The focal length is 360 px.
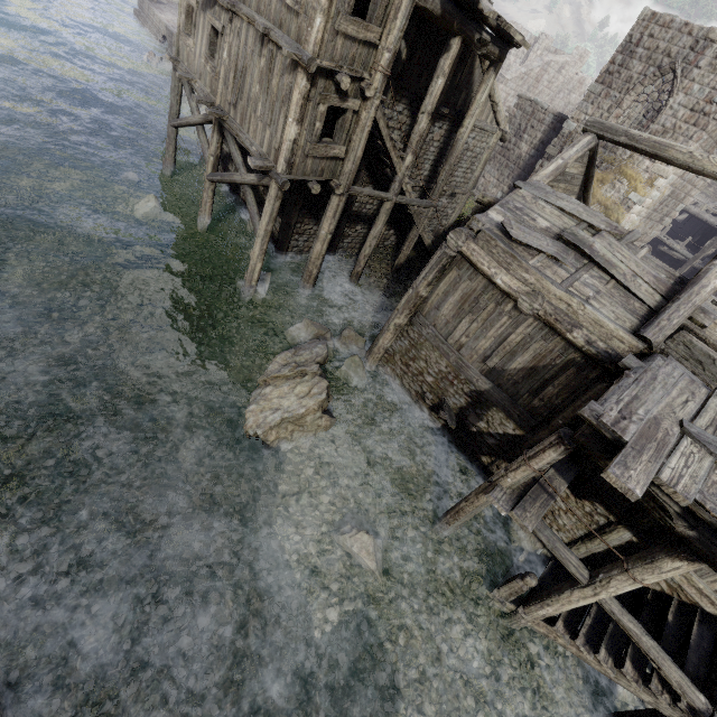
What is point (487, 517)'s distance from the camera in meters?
9.80

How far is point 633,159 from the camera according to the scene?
17.3 m

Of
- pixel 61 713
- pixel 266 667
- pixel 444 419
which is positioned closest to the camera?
pixel 61 713

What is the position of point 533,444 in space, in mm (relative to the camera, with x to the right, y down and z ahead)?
(4417, 2159, 9031)

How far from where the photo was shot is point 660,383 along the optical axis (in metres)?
6.44

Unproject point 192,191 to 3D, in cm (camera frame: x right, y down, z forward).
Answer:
(-793, -798, 1708)

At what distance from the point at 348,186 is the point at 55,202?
1096cm

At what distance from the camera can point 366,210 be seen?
16016 millimetres

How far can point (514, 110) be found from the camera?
2273cm

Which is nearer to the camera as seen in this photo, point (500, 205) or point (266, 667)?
point (266, 667)

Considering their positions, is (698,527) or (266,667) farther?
(266,667)

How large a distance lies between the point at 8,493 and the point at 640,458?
10935 mm

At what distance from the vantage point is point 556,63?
36.1 m

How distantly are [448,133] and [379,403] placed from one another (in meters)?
12.4

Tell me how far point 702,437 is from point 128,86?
107ft

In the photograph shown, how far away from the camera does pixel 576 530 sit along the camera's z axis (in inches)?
348

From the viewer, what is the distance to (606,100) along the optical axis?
704 inches

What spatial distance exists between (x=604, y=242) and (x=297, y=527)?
962 centimetres

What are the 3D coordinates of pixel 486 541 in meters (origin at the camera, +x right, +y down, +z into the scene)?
(3.33, 4.76, 9.31)

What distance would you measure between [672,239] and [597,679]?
102ft

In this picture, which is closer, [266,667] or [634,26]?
[266,667]

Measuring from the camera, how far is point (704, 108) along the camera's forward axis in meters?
15.2

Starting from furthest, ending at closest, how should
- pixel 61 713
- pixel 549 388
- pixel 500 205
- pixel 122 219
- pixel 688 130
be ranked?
pixel 688 130
pixel 122 219
pixel 500 205
pixel 549 388
pixel 61 713
